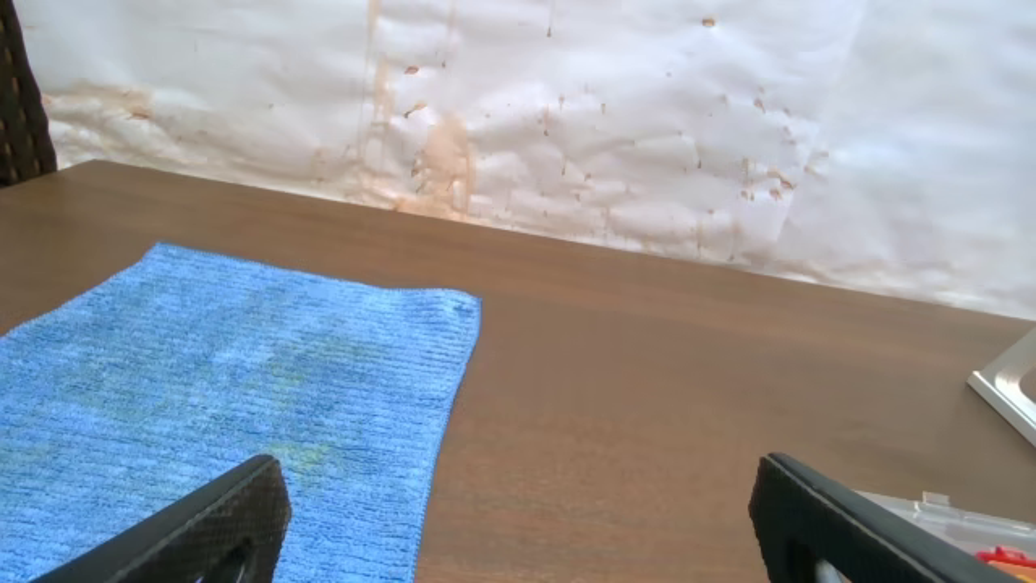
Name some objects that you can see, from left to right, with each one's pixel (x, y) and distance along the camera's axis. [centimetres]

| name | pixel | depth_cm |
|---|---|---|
| blue cloth | [118, 402] | 31.3 |
| clear plastic box | [970, 531] | 32.0 |
| silver metal frame | [999, 382] | 45.1 |

